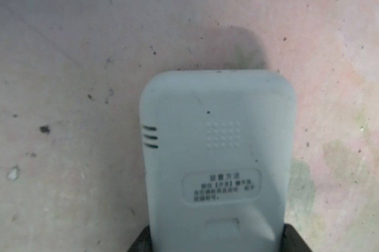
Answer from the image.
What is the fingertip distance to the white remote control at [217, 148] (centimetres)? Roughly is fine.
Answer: 5 centimetres
